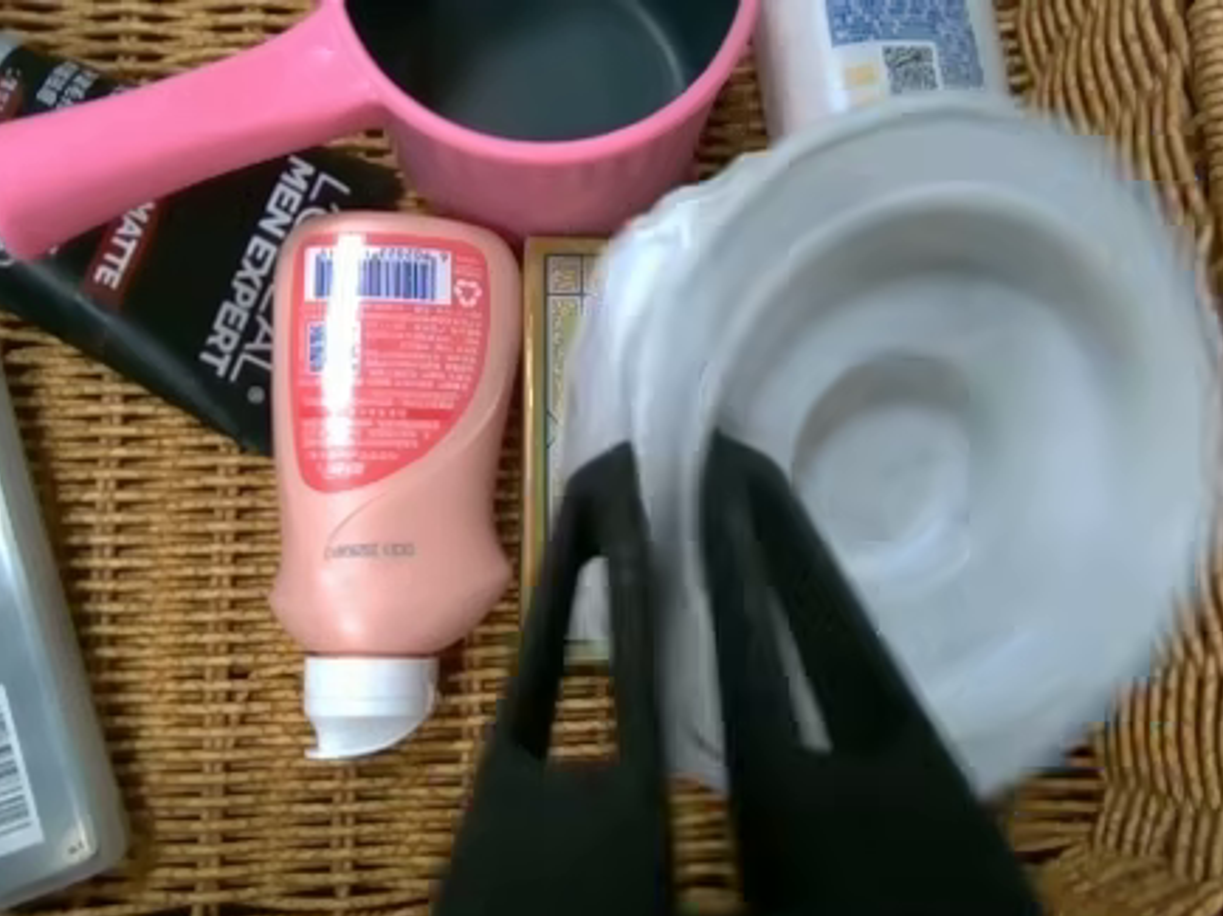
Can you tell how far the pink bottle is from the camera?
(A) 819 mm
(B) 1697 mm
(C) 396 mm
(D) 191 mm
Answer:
(D)
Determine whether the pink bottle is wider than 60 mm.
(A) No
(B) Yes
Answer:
(A)
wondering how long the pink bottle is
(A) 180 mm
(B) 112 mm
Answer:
(B)
